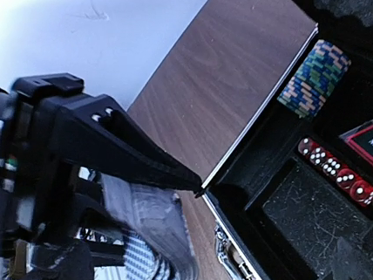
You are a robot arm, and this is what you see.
Seen from the wrist camera, the chips located at <315, 79> are offset from the fingertips by 90 mm right.
Seen from the wrist camera, the dice located at <334, 168> is offset from the fingertips by 99 mm right.
Along where the gripper points, the separation between its tips and the chips located at <315, 79> is 168 mm.
The fingertips would come level with the dice located at <334, 168> after a forward move of 115 mm.
